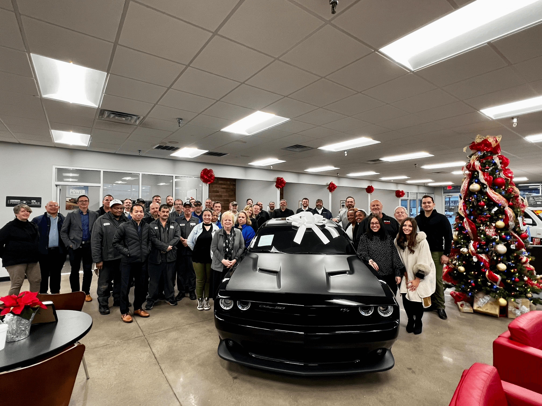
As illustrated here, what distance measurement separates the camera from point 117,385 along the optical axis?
81.7 inches

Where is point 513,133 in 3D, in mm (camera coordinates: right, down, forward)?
(4595, -1312, 5020)

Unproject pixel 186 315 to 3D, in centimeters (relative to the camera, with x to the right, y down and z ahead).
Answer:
(-110, 147, 345)

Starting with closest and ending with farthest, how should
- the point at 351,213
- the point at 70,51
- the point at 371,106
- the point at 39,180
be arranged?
the point at 70,51 → the point at 371,106 → the point at 351,213 → the point at 39,180

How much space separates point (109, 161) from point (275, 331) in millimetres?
6977

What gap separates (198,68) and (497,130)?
5.30 m

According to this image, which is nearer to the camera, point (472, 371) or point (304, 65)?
point (472, 371)

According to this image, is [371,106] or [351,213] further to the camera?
[351,213]

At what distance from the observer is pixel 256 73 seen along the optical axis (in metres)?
2.87

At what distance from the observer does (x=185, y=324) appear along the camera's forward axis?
10.4 ft

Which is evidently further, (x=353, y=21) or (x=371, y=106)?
(x=371, y=106)

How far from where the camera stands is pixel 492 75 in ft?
9.25

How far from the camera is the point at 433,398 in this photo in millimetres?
1922

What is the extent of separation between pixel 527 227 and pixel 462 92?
3.05 meters

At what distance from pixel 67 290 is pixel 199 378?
3.91 meters

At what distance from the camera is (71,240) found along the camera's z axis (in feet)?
12.9

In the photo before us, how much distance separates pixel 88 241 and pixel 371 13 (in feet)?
15.3

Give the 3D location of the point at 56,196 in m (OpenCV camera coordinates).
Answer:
(-5.13, -0.17, 6.33)

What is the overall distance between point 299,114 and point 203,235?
2343 mm

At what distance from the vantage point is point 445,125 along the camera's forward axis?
461 centimetres

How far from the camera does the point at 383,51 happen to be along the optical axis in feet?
8.03

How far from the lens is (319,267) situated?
235cm

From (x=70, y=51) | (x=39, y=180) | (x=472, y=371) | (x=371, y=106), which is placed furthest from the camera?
(x=39, y=180)
